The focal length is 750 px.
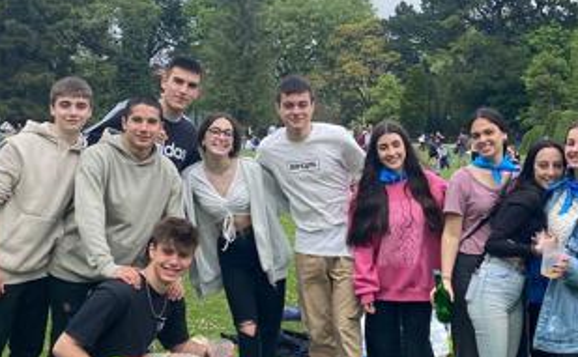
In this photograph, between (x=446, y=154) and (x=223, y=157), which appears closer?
(x=223, y=157)

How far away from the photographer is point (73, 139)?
15.4ft

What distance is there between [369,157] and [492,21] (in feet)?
242

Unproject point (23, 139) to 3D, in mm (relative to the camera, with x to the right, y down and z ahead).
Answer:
(-1543, -223, 4544)

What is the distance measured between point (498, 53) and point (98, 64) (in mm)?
34629

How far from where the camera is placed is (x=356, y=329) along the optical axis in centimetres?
495

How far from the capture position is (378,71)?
6897 cm

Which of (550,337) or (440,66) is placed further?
(440,66)

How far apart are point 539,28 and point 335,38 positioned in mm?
18456

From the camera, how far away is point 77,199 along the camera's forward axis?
4394 mm

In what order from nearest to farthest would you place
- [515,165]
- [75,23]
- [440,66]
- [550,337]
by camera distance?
[550,337] < [515,165] < [75,23] < [440,66]

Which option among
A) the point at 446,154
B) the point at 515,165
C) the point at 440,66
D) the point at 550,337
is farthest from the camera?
the point at 440,66

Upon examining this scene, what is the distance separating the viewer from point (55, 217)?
4.47m

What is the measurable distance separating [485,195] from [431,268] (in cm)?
61

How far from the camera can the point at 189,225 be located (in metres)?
4.24

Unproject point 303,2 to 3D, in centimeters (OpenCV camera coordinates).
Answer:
(150, -1619, 7030)

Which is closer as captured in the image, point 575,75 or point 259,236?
point 259,236

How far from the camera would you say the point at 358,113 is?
222 feet

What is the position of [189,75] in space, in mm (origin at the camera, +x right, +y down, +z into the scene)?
(-660, -689, 5175)

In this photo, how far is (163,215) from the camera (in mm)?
4678

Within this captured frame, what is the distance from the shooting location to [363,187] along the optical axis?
4.94 m

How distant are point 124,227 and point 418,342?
6.54 ft

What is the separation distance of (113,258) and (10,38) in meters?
47.0
